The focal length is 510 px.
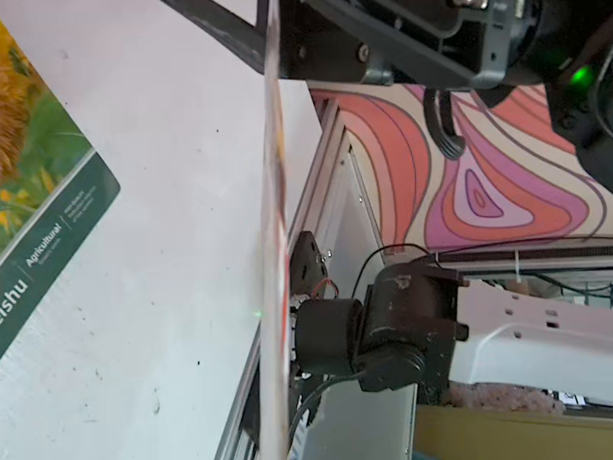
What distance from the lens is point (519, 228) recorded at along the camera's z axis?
742 mm

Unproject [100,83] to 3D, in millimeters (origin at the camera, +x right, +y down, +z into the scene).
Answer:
(-113, -75, 269)

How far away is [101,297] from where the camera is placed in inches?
10.33

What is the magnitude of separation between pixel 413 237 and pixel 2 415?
66.3 centimetres

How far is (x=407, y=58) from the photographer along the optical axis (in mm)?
170

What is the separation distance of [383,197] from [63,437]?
0.585 meters

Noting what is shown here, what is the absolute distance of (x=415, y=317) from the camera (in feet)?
1.307

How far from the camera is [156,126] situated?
0.313 m

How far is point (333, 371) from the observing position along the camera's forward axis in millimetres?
442

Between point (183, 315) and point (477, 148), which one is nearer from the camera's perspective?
point (183, 315)

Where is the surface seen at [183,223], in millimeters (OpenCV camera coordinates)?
(-83, -4, 332)

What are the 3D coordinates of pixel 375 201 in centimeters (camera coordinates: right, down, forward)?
(9.9, -4.1, 76.6)

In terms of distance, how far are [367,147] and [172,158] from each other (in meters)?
0.415

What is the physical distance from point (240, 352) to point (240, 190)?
119 mm

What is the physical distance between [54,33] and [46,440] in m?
0.181

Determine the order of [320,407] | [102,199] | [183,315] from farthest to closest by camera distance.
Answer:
1. [320,407]
2. [183,315]
3. [102,199]

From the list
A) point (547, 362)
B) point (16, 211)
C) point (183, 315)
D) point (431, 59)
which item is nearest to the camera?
point (431, 59)

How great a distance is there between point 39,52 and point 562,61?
9.94 inches

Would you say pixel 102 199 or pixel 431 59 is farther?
pixel 102 199

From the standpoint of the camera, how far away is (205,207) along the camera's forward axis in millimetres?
360

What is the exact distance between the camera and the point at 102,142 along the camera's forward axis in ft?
0.881

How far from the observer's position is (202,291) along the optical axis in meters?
0.349

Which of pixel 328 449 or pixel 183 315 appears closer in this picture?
pixel 183 315
